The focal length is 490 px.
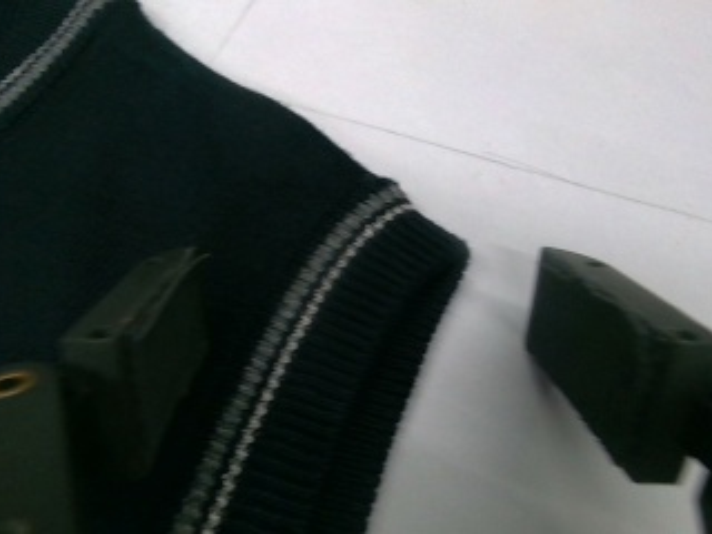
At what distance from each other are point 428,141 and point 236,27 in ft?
0.234

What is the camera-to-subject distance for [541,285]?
89 millimetres

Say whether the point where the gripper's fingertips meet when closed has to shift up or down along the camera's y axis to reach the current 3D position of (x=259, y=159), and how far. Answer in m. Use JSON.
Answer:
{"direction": "up", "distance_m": 0.030}

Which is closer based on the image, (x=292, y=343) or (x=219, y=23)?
(x=292, y=343)

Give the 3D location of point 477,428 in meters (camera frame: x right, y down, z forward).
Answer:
(0.024, 0.033, 0.099)

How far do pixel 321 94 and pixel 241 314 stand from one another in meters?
0.077

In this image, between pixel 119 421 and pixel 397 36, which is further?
pixel 397 36

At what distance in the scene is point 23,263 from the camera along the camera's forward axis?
0.092 metres

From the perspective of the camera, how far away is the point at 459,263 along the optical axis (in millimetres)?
113

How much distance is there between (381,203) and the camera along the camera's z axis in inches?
4.34

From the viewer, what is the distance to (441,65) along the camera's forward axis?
143 mm

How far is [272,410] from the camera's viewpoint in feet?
0.298

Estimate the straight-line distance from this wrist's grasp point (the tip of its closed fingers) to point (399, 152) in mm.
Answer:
41

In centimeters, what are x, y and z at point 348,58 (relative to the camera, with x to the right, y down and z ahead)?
(-0.2, -6.2, 14.3)

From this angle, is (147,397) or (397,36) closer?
(147,397)

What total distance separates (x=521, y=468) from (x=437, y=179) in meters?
0.069

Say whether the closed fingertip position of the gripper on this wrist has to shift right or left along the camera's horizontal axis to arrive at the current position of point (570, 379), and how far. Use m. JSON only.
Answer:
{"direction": "right", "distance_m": 0.033}

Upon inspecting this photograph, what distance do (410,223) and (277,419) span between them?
0.051m

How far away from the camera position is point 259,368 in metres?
0.086

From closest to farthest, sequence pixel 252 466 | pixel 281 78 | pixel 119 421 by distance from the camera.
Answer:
pixel 119 421 < pixel 252 466 < pixel 281 78

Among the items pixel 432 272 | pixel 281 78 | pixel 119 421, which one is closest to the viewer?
pixel 119 421

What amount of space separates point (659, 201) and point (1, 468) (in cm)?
14.0

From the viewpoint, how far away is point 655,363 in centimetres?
6.5

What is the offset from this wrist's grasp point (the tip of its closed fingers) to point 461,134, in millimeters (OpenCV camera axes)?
(26, -42, 19)

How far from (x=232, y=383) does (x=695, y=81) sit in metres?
0.150

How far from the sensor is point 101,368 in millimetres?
60

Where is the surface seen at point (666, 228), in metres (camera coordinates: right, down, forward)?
(0.075, -0.009, 0.121)
